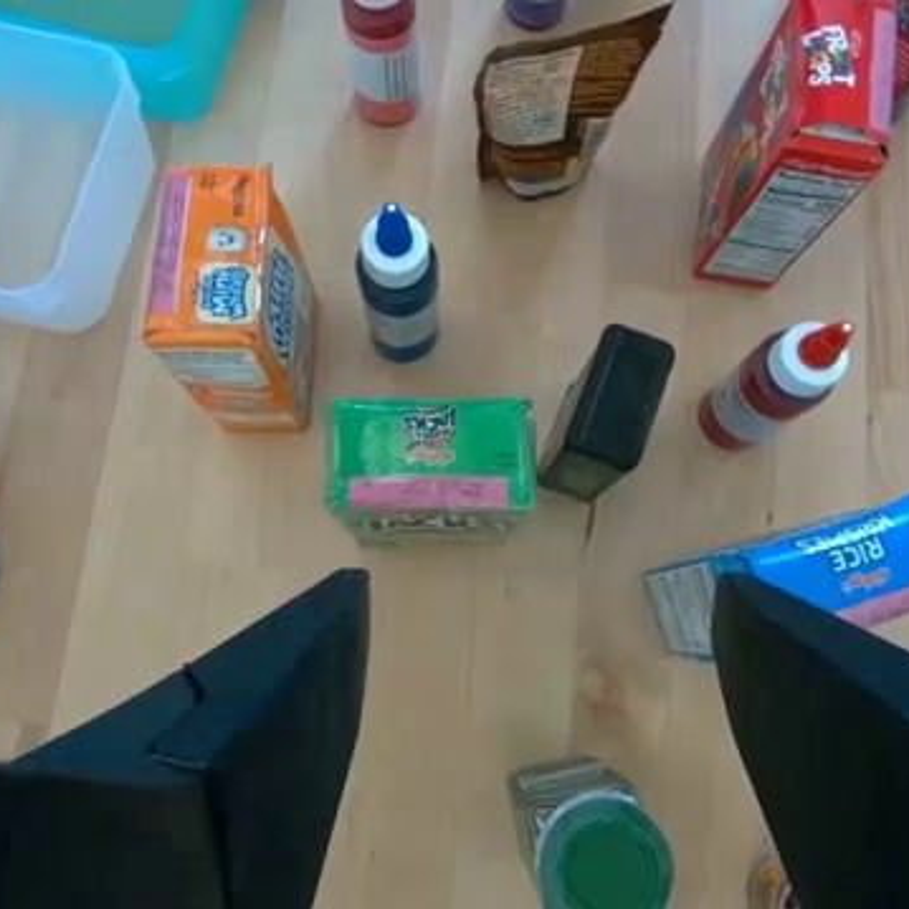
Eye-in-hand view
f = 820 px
Operator: Would the green-lidded jar seen at <593, 839> survive a crop that discards the right half of the image?
Robot: no
Operator: Suppose the green-lidded jar seen at <593, 839> slid a tiny bit right within the picture. Would its on-screen distance from the green packet seen at <431, 457> grow?
Robot: yes
